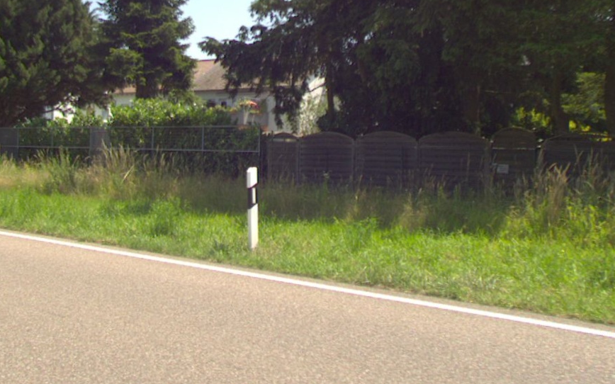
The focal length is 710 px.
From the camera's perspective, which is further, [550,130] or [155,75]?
[155,75]

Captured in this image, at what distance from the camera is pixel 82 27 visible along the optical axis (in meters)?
31.0

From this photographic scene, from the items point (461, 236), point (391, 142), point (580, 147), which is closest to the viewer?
point (461, 236)

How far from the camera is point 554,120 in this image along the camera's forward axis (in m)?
17.8

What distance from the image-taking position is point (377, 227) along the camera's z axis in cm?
1134

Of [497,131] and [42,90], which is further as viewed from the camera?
[42,90]

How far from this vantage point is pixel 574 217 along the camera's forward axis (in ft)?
34.3

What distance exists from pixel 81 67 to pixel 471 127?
22740 millimetres

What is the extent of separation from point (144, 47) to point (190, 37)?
2.42m

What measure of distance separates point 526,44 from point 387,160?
6386 mm

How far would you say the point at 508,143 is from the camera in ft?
57.1

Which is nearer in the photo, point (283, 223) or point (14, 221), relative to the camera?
point (14, 221)

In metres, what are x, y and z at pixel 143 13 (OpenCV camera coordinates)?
(-6.94, -7.32, 28.92)

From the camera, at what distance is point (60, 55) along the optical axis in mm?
29911

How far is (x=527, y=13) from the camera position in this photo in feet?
43.0

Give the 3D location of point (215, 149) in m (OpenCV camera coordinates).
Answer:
(-3.02, -1.34, 22.88)

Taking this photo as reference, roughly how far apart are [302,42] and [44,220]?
9286 millimetres

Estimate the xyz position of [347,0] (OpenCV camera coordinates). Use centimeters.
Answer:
(107, -504, 1896)

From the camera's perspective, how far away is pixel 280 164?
21227 mm

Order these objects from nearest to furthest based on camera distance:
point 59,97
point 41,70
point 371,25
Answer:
point 371,25, point 41,70, point 59,97

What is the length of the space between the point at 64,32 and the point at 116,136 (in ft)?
24.3

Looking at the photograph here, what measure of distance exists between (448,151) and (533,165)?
2101mm

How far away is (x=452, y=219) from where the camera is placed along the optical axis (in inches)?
430
